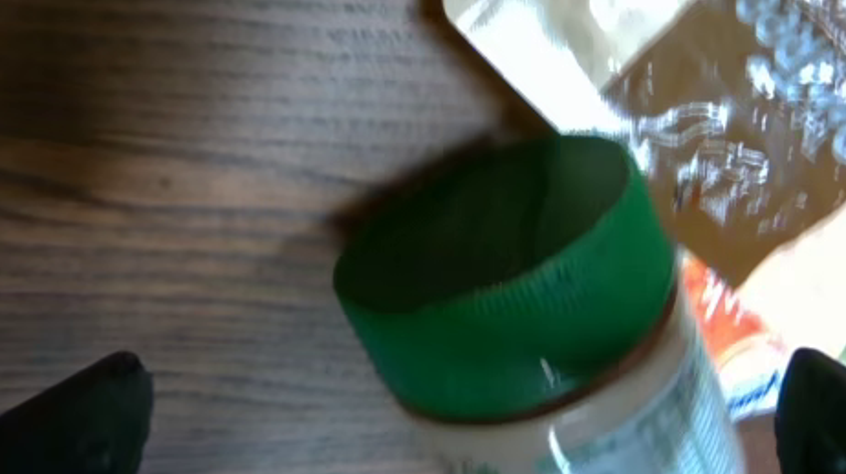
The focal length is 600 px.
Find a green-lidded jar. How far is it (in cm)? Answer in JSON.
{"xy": [506, 288], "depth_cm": 9.2}
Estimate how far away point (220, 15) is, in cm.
13.0
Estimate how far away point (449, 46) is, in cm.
14.9
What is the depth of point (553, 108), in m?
0.142
